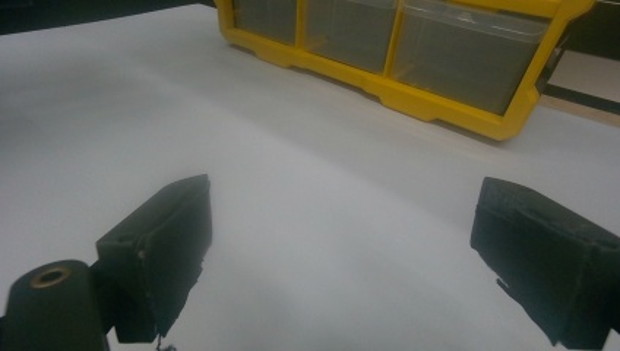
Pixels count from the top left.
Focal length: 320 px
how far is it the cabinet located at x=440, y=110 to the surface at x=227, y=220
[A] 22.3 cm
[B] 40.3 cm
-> [A] 22.3 cm
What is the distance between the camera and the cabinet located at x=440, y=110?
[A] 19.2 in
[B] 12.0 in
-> [B] 12.0 in
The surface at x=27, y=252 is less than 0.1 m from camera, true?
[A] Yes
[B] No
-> [B] No
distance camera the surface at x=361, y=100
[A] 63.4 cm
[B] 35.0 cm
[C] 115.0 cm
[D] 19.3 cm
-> [B] 35.0 cm
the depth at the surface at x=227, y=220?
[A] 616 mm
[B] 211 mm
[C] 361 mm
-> [B] 211 mm
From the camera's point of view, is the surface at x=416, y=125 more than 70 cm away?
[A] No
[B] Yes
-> [A] No
